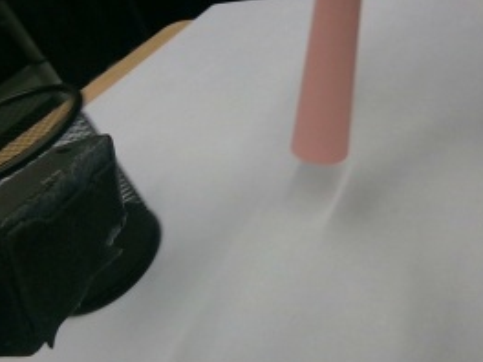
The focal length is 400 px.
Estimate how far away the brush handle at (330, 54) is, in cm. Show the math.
Actual size ≈ 2.4 cm
Endpoints: (307, 52), (356, 58)
Size in the image = √((356 - 307)² + (58 - 52)²) = 49 px
Depth = focal length × actual size / size in the image = 400 × 2.4 / 49 = 19.6 cm
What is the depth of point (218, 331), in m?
0.192
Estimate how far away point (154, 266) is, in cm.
23.4
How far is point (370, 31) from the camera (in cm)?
39.7
